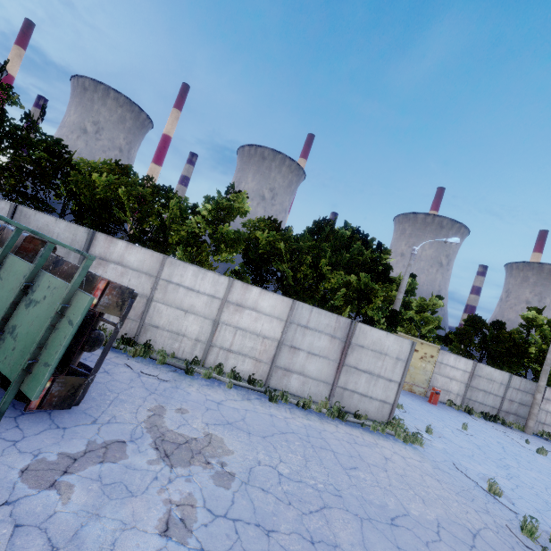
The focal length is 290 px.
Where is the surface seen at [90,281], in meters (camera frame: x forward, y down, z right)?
(6.03, 0.14, -3.93)

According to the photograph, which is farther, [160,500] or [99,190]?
[99,190]

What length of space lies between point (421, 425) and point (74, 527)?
47.9ft

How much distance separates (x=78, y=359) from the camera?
6306 mm

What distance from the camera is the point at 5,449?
4.58m

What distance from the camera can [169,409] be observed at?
7485 millimetres

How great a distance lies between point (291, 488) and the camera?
612 cm

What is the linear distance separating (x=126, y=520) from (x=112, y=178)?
13204 mm

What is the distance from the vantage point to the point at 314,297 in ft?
52.0

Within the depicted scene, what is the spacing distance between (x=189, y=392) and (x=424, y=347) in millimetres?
18816

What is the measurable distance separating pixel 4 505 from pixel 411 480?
30.1 feet

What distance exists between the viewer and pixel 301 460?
730cm

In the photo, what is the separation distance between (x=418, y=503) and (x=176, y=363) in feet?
27.3

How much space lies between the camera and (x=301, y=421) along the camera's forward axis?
958cm

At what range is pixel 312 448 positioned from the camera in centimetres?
807

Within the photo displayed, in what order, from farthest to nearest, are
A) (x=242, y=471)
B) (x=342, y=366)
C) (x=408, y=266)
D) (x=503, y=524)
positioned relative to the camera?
1. (x=408, y=266)
2. (x=342, y=366)
3. (x=503, y=524)
4. (x=242, y=471)

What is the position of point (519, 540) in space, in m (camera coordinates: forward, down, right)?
(7.16, 6.59, 6.04)

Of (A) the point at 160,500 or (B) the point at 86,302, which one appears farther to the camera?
(B) the point at 86,302

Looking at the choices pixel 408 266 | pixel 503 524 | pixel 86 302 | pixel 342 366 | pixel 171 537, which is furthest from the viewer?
pixel 408 266

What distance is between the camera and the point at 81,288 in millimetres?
5984

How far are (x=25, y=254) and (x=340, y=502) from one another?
9665 millimetres

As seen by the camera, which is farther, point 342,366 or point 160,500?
point 342,366

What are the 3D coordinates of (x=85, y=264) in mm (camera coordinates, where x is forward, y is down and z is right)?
(5566, -205, -3737)
